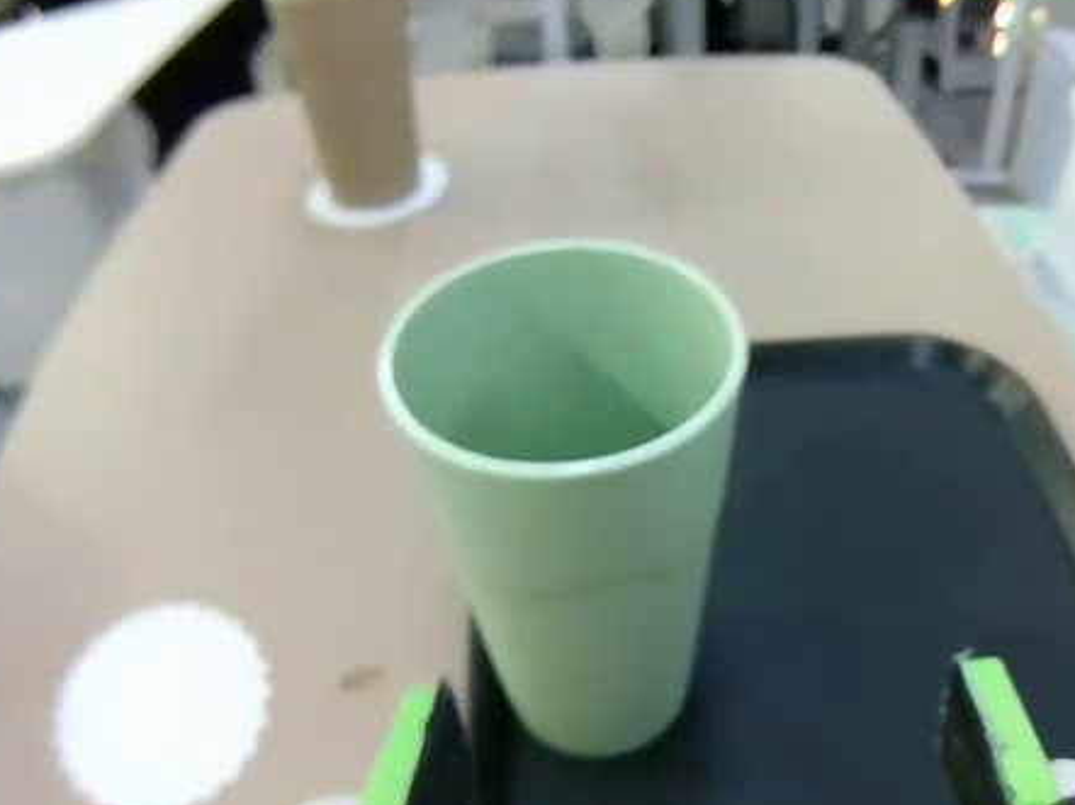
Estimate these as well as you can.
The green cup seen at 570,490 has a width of 7.3 centimeters.
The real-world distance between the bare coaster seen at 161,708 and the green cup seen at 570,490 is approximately 23.4 centimeters.
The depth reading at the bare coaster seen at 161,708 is 30.2 centimeters.
